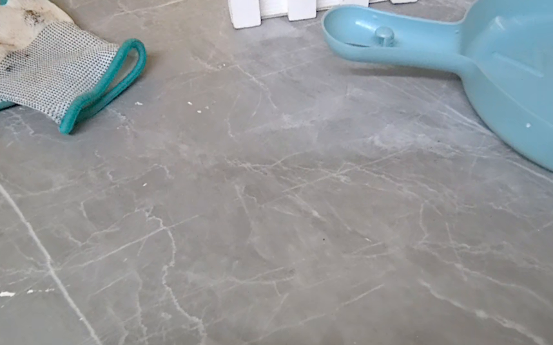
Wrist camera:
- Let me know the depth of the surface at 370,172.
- Estimated at 217 mm.
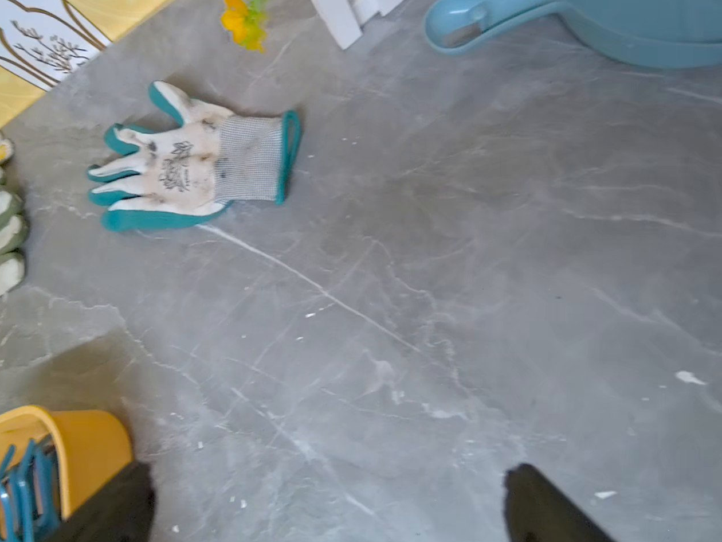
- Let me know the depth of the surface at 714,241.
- Estimated at 215 mm.
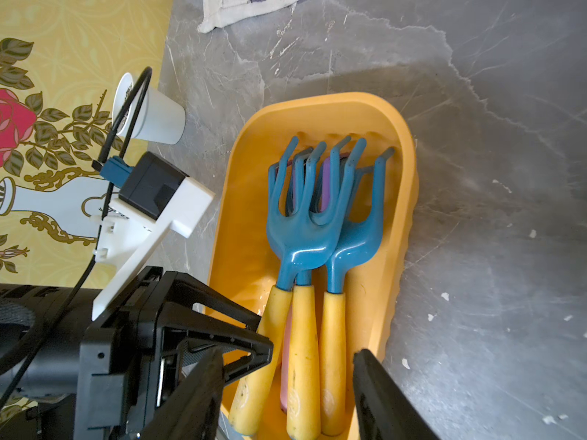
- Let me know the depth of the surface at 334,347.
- Estimated at 195 mm.
